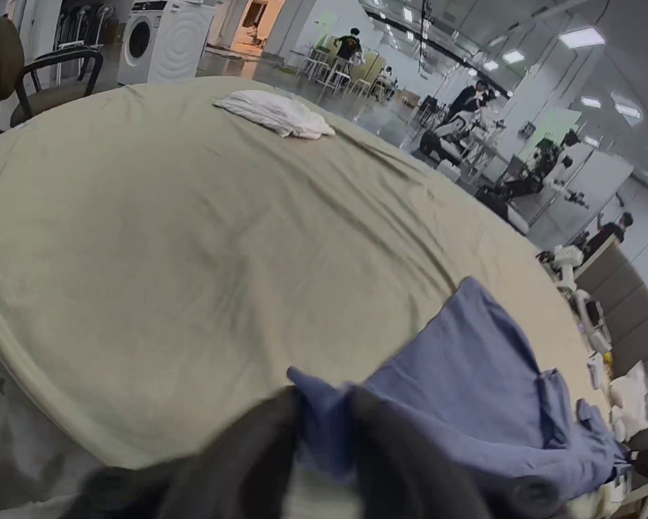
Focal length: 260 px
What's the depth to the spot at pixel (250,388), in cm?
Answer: 17.5
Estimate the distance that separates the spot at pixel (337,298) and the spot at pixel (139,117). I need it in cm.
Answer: 52.6
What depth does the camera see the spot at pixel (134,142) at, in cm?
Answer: 33.4
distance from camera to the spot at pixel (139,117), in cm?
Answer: 40.0
